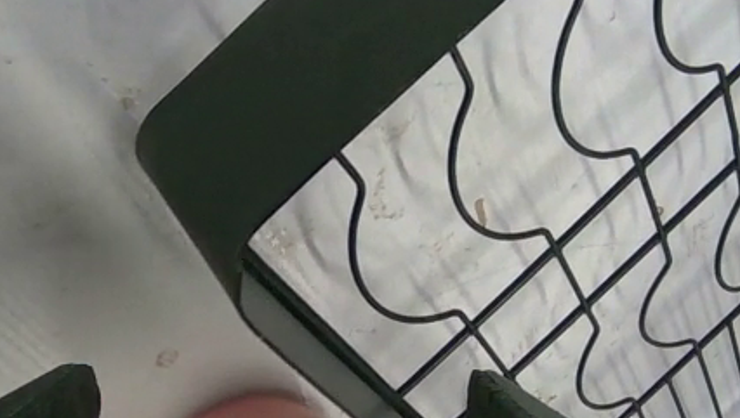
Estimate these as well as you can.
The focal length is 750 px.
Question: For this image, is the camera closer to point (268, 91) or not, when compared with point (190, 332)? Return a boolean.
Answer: True

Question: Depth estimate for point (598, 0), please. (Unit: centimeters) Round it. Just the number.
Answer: 23

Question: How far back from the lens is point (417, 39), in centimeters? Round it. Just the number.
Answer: 13

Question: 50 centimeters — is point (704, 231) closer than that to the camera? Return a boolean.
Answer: True

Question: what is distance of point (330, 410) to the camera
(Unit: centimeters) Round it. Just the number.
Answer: 25

